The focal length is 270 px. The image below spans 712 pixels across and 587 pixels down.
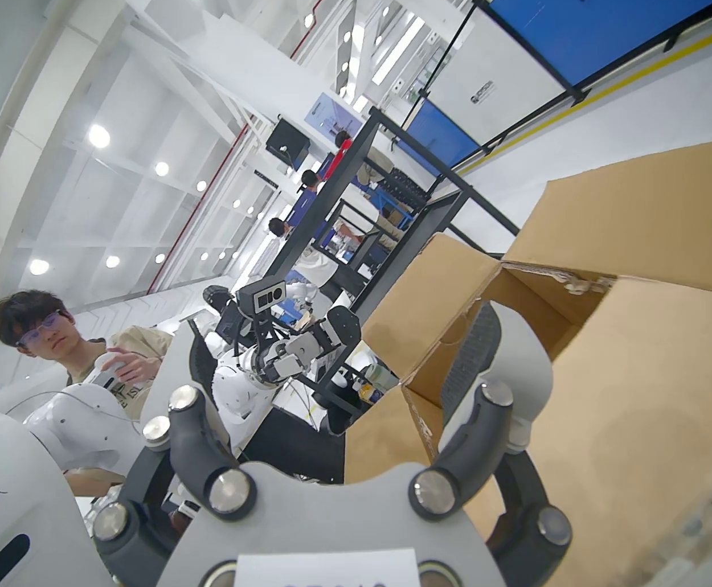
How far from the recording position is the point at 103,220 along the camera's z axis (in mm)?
3629

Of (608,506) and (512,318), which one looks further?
(608,506)

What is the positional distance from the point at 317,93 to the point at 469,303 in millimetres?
3693

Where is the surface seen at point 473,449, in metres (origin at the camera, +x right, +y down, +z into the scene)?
(0.027, 0.036, 0.064)

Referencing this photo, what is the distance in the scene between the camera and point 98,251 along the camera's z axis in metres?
3.720

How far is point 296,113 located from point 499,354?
12.774 ft

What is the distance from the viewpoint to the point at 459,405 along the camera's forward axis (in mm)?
79

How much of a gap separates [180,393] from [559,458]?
8.77 inches

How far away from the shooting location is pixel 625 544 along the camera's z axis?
0.124 meters

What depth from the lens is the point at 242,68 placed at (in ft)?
10.154

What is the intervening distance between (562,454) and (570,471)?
0.038 feet

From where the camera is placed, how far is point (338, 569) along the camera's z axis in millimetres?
46

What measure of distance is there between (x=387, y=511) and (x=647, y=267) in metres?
0.257

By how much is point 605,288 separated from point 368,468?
31.0cm

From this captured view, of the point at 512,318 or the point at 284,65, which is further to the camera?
the point at 284,65

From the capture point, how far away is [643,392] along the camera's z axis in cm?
15.7

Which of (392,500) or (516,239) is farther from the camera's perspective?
(516,239)

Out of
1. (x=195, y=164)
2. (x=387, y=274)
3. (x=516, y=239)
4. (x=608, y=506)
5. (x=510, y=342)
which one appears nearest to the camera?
(x=510, y=342)

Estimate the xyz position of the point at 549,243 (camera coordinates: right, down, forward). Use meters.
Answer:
(0.216, -0.054, 0.307)

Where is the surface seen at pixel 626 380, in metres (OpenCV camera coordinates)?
(0.171, 0.055, 0.169)

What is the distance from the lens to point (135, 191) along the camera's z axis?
151.32 inches

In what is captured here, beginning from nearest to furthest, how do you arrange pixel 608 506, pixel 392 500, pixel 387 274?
pixel 392 500
pixel 608 506
pixel 387 274

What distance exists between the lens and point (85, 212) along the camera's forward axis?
3313 millimetres
